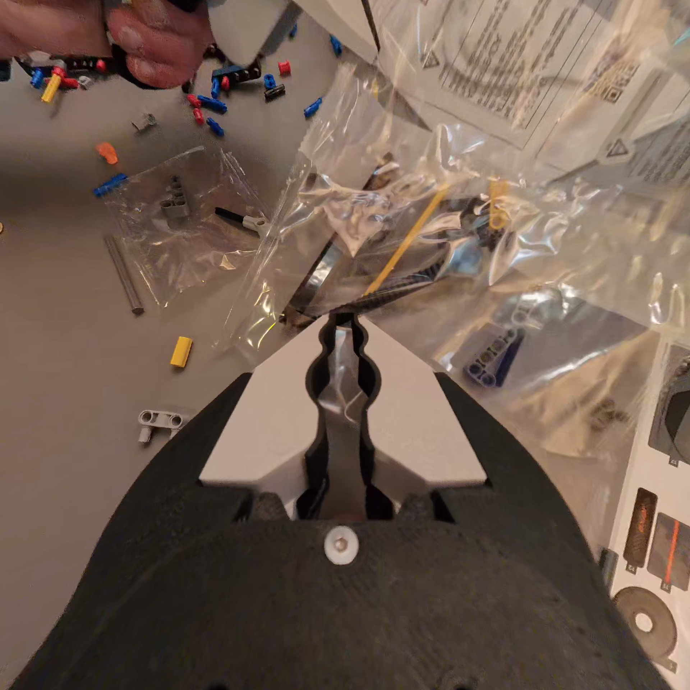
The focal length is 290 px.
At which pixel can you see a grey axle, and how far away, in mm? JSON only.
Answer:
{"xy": [123, 276], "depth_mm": 178}

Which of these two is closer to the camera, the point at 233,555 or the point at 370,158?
the point at 233,555

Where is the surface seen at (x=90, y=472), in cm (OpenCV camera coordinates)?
(-13.1, 6.5, 14.8)

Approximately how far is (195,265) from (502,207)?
189mm

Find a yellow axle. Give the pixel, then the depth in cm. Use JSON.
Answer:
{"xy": [406, 239], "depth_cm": 17.0}

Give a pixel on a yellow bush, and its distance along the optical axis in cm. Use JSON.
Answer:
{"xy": [181, 351], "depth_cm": 15.9}

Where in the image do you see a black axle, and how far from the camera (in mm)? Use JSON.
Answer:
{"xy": [239, 220], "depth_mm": 183}

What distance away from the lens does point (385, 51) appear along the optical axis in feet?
0.650

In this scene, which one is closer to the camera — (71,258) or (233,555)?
(233,555)

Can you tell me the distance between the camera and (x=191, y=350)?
0.543ft

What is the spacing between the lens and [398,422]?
0.078m

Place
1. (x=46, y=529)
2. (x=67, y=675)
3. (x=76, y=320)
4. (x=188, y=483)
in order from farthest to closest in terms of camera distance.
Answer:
(x=76, y=320) → (x=46, y=529) → (x=188, y=483) → (x=67, y=675)

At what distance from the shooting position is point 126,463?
0.149 meters

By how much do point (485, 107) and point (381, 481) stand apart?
24.3 centimetres

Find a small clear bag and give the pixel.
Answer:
(179, 224)

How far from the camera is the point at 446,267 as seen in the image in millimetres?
163

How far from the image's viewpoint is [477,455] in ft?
0.227

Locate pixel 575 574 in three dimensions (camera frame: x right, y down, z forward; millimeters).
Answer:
(39, 39, 50)

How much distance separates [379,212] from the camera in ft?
0.582

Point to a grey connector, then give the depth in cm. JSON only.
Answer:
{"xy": [159, 420], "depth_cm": 14.7}

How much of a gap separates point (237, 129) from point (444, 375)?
0.235 metres

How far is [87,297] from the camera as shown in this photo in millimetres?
179

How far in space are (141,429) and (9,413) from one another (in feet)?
0.253
